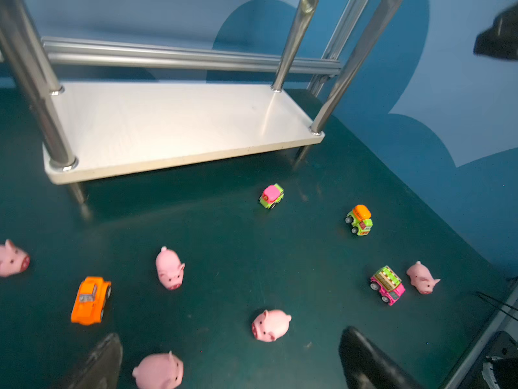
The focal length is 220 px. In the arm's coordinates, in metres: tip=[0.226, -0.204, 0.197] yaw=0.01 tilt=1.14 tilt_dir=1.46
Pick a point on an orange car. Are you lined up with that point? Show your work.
Orange car: at (91, 300)
Where the gripper would land if it went straight down: (183, 374)
Gap right in the image: about -0.104 m
Gap up in the image: about 0.059 m
Image right, in the arm's axes = (cos(yaw), sin(yaw)) = (cos(0.01), sin(0.01)) = (1.000, 0.010)
Image up, in the arm's axes = (-sin(yaw), cos(yaw)) = (-0.010, 1.000)
Move = gap right * image right + gap up * image up = -0.104 * (1.000, 0.010) + 0.059 * (-0.010, 1.000) = (-0.105, 0.058) m
Target = tip + move = (0.226, -0.204) + (-0.105, 0.058) = (0.121, -0.146) m
Distance to move = sqrt((-0.105)^2 + 0.058^2) = 0.120 m
Lined up (within 0.02 m)? 0.120 >= 0.02, so no
